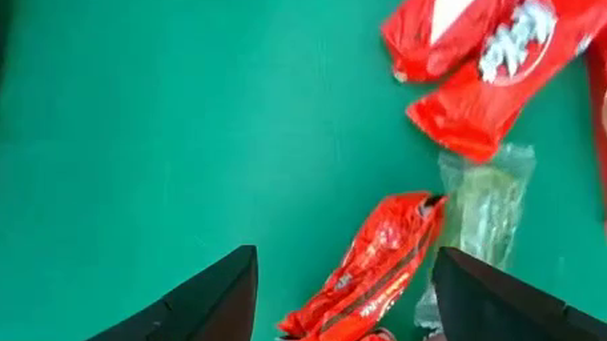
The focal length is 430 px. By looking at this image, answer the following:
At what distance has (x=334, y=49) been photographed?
19.8 cm

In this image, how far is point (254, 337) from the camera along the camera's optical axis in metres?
0.195

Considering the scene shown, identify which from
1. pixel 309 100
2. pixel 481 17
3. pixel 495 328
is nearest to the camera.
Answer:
pixel 495 328

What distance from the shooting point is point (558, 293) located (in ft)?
0.589

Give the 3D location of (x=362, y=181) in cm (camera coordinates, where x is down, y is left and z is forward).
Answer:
(0.5, -2.6, 19.3)

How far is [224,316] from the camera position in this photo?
76 millimetres

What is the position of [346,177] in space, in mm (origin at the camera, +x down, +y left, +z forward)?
(3, -19, 194)

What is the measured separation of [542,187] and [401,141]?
6.1cm

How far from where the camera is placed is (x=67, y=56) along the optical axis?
21.5 centimetres

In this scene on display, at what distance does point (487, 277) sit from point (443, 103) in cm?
10.9

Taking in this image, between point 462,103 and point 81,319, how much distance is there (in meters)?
0.203

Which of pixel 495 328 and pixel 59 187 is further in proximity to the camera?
pixel 59 187

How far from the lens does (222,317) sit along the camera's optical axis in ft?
0.248

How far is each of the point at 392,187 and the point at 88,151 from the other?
0.484 feet

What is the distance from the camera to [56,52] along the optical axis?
0.216 meters

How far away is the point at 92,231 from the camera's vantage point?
208mm

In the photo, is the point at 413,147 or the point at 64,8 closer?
the point at 413,147

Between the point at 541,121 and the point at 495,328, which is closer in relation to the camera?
the point at 495,328

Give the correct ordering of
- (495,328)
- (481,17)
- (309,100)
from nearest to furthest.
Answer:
(495,328) < (481,17) < (309,100)

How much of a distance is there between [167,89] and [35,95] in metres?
0.071

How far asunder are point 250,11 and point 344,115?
0.216 ft

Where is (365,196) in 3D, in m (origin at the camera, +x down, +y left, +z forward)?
(0.012, -0.027, 0.193)

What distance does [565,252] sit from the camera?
7.09 inches
